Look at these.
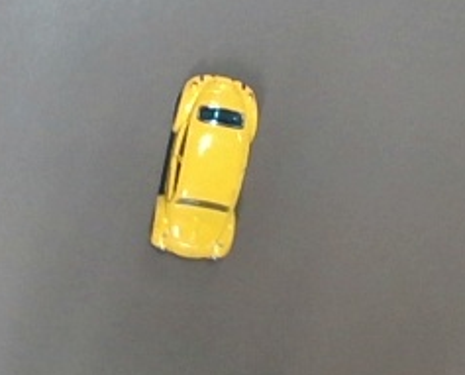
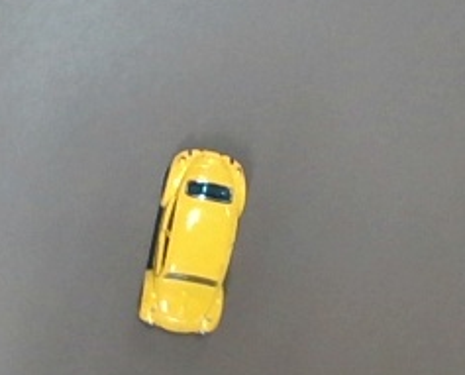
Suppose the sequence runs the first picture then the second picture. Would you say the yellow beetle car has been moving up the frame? no
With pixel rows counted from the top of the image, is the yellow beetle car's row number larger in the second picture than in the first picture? yes
